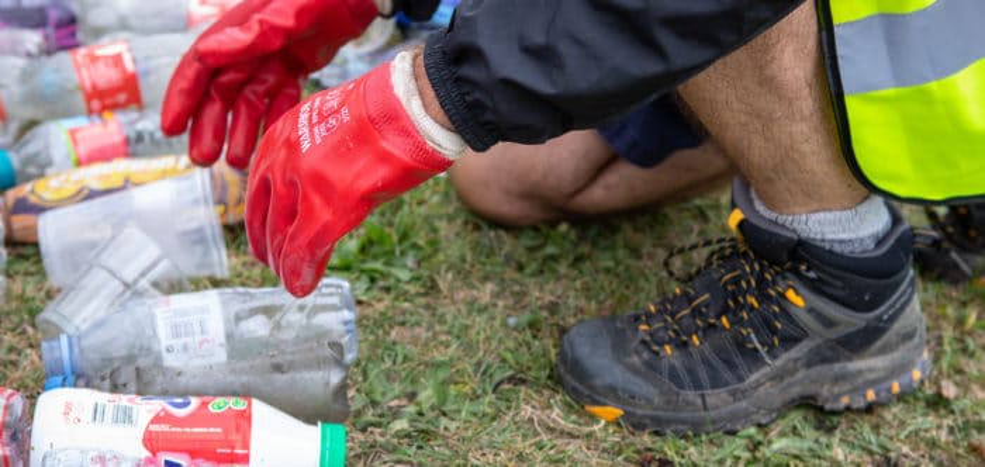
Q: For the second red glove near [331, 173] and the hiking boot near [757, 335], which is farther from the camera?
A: The hiking boot.
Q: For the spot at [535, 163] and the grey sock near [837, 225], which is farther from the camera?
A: The spot at [535, 163].
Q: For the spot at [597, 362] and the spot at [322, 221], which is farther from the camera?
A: The spot at [597, 362].
